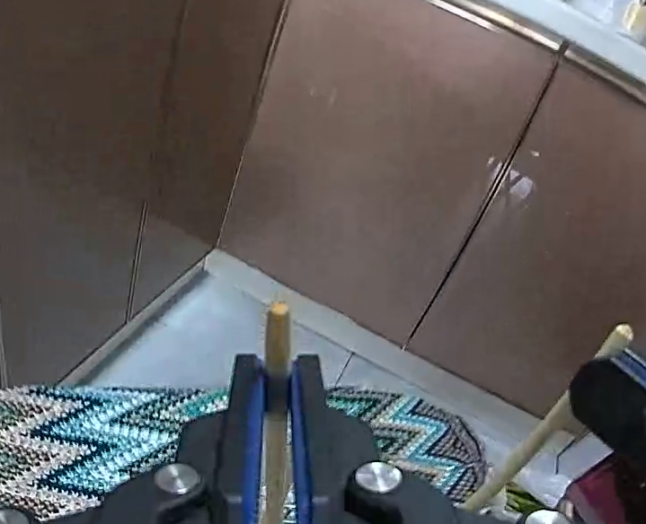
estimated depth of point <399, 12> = 80 centimetres
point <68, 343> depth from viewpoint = 74 centimetres
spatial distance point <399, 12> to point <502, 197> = 35 centimetres
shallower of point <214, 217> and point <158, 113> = point <158, 113>
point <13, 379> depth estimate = 63 centimetres
